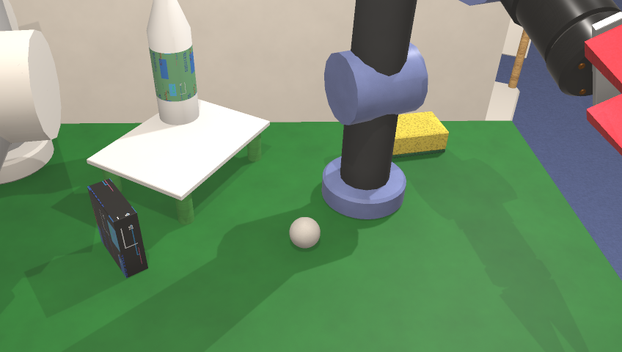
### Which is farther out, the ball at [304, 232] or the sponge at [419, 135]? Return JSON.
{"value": "sponge"}

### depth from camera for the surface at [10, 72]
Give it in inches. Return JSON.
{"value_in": 19.3}

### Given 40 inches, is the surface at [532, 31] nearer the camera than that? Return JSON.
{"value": true}

